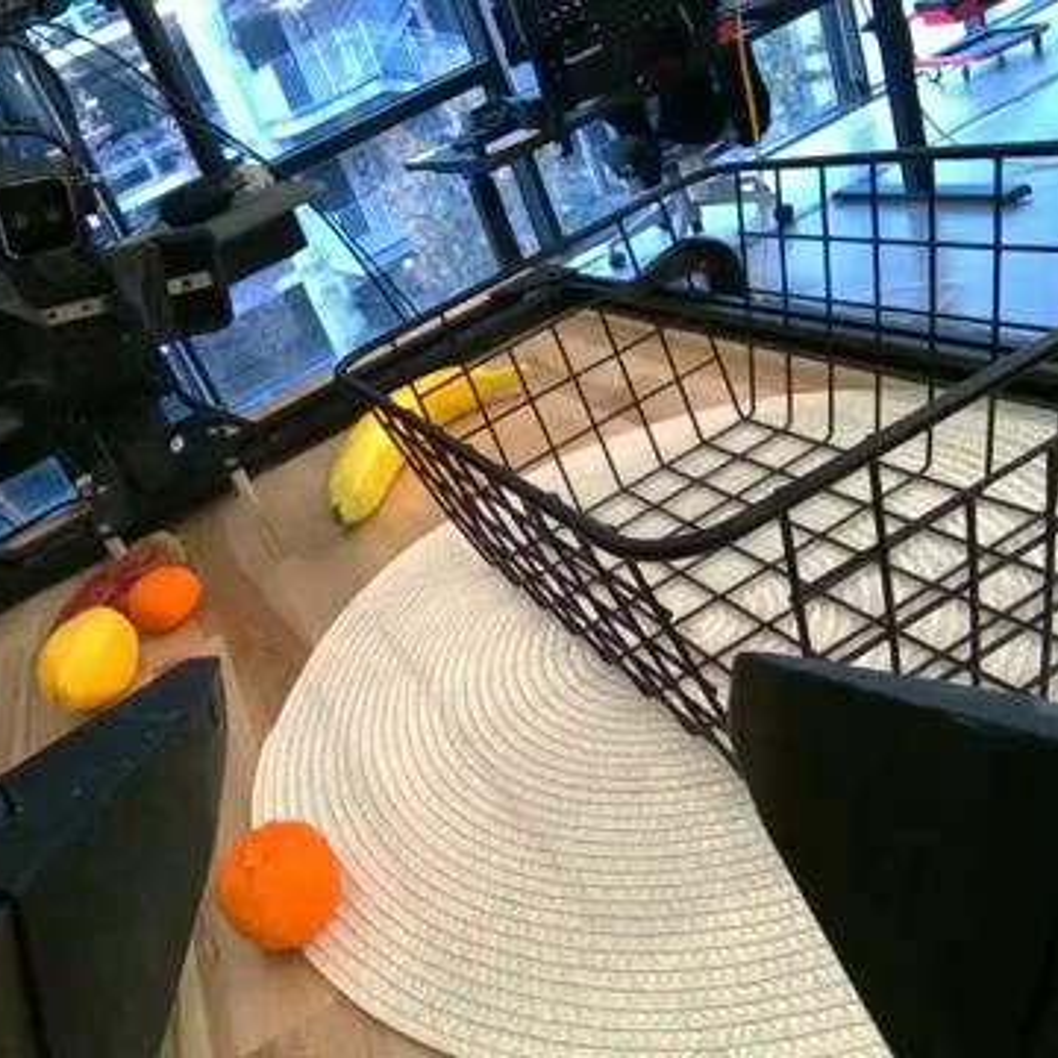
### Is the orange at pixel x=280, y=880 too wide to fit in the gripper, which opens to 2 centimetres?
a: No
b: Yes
b

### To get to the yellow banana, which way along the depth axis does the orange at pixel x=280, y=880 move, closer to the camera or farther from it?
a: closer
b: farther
b

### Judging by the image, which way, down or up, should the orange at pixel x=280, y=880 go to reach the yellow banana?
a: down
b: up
b

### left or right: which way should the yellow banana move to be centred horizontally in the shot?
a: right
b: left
a

